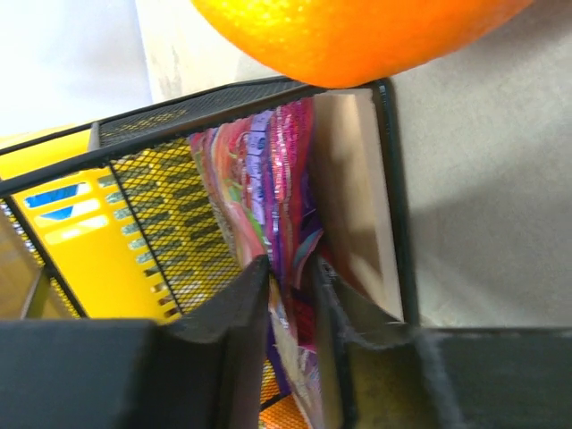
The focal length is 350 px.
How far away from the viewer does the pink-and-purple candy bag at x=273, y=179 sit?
0.122 meters
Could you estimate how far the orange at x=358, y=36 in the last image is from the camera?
0.048 meters
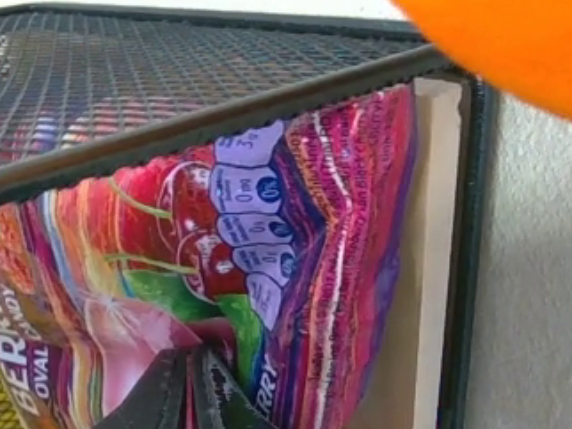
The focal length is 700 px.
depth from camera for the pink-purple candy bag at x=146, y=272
0.122 meters
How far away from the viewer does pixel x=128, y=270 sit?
0.124 meters
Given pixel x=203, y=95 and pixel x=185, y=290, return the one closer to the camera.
Pixel x=203, y=95
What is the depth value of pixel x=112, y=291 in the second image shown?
0.129 meters
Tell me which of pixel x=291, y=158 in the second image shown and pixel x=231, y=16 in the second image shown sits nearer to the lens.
Pixel x=291, y=158 in the second image shown
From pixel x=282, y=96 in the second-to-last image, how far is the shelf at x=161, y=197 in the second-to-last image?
0.221 meters
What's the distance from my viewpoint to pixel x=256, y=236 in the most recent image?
0.110 meters
